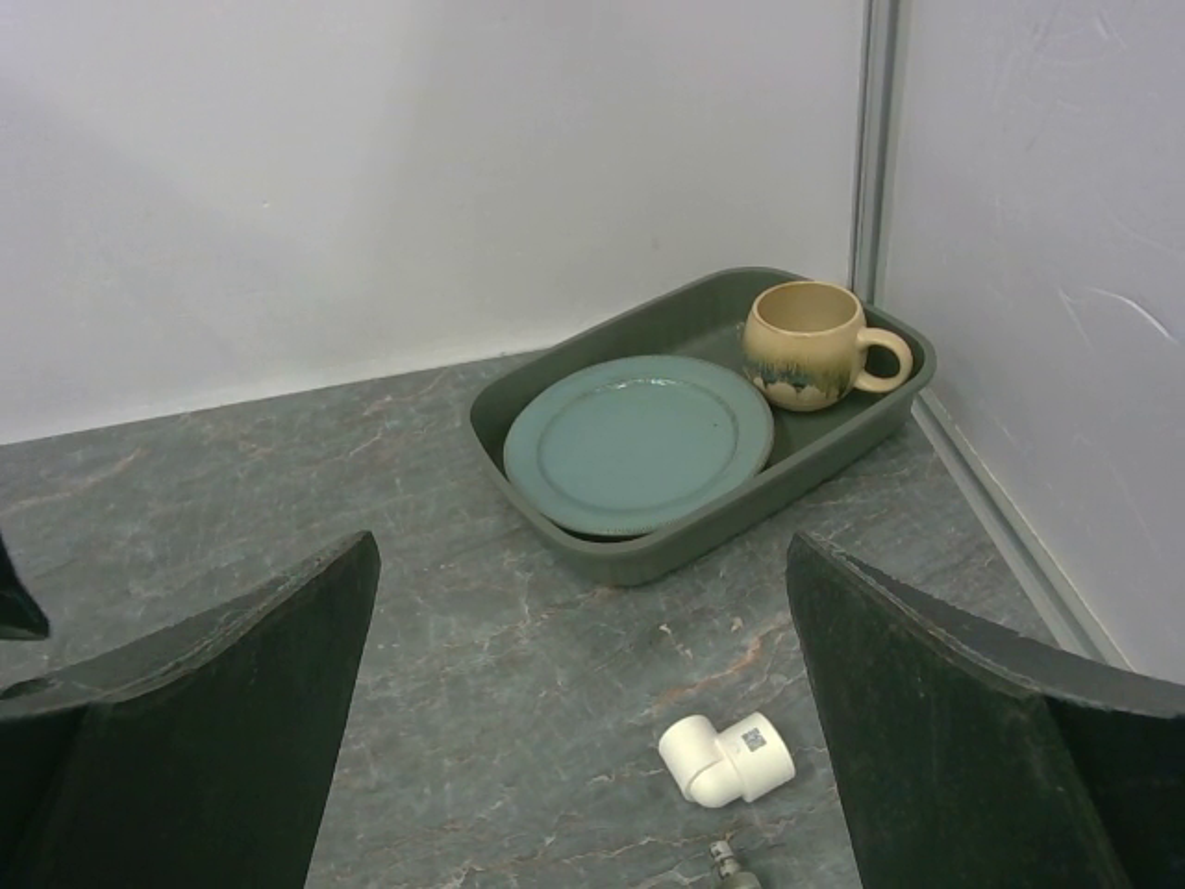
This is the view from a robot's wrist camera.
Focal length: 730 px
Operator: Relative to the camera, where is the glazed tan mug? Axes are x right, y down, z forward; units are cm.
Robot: (16.9, -8.1, 56.0)
